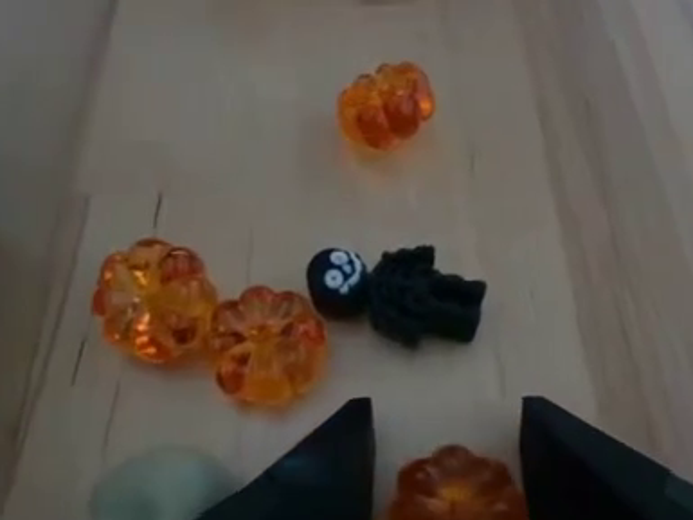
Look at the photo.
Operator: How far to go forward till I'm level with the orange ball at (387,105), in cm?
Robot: 5
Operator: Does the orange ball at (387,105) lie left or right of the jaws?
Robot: left
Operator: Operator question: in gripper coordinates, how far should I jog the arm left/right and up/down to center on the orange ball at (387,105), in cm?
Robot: left 1, up 6
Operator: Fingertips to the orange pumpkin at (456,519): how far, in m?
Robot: 0.02
